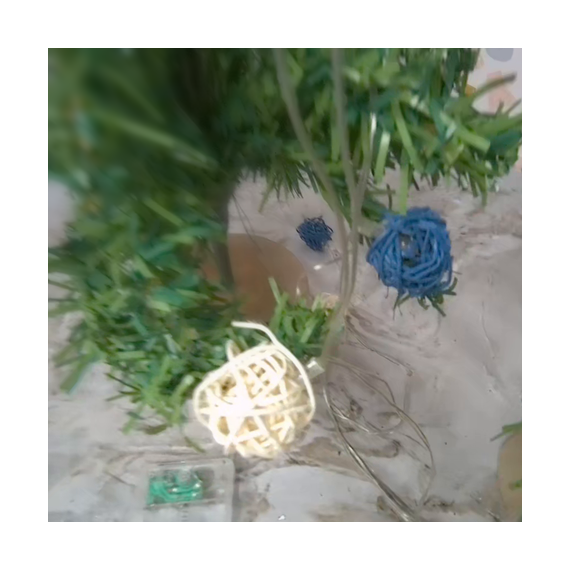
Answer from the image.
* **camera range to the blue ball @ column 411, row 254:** 0.128m
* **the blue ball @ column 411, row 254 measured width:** 0.029m
